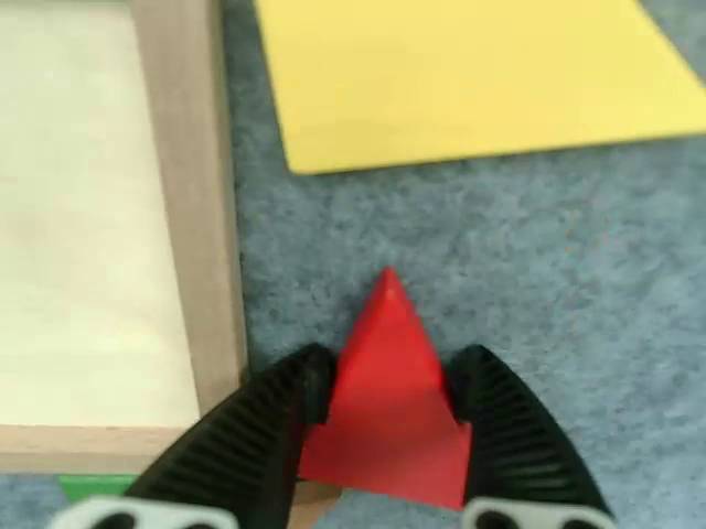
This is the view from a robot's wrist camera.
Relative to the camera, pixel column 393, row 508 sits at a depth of 16.2cm.
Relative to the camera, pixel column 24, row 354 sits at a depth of 11.3cm.
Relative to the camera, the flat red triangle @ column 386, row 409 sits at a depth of 11.2cm.
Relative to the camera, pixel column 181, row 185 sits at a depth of 8.2cm.
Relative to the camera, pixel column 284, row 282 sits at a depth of 10.5cm.
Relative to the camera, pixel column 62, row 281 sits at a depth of 10.1cm.
